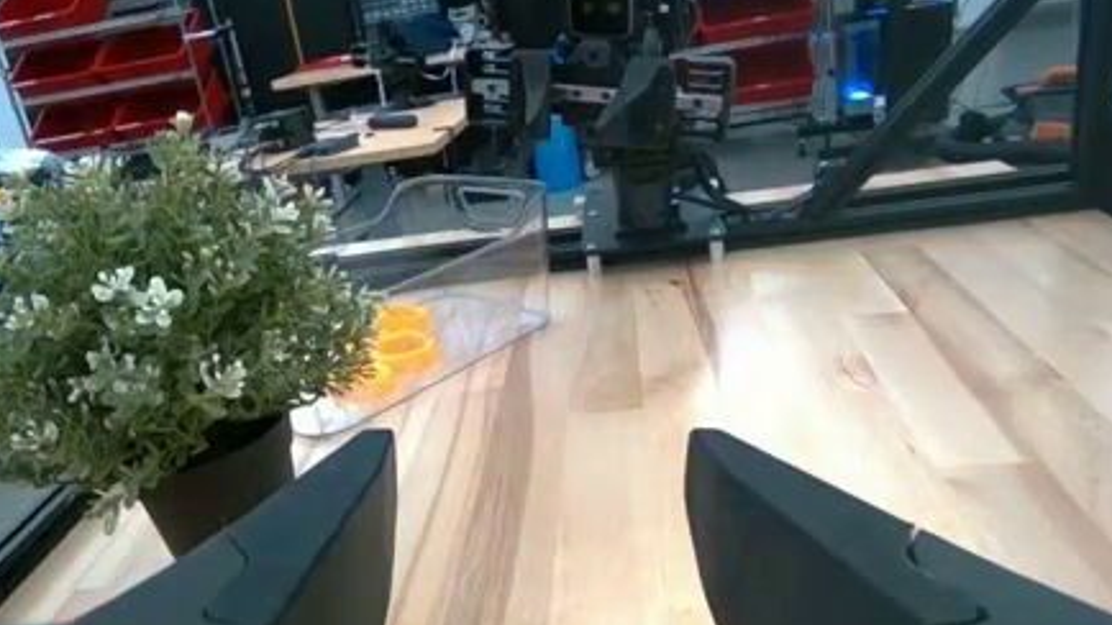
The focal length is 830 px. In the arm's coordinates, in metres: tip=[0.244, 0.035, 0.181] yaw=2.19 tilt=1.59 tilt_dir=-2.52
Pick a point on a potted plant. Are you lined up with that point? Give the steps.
Potted plant: at (152, 311)
Where the gripper would land, going straight down: below the picture
Gap right in the picture ≈ -0.137 m
Gap up in the picture ≈ 0.199 m
Picture right, in the arm's axes = (cos(yaw), sin(yaw)) = (cos(2.19), sin(2.19)) = (-0.580, 0.814)
Picture up, in the arm's axes = (-sin(yaw), cos(yaw)) = (-0.814, -0.580)
Move = gap right × picture right + gap up × picture up = -0.137 × (-0.580, 0.814) + 0.199 × (-0.814, -0.580) = (-0.083, -0.227) m
Goal = tip + move = (0.244, 0.035) + (-0.083, -0.227) = (0.161, -0.192) m
Distance to move = √((-0.083)² + (-0.227)²) = 0.242 m
Lined up (within 0.02 m)? 0.242 ≥ 0.02, so no
